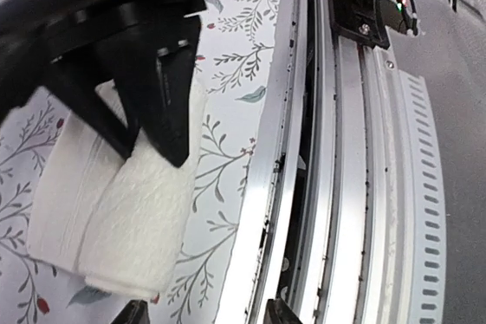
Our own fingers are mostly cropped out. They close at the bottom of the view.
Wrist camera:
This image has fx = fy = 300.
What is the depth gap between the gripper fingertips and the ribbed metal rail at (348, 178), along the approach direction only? 11.2 centimetres
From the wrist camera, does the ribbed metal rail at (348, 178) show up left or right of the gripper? right
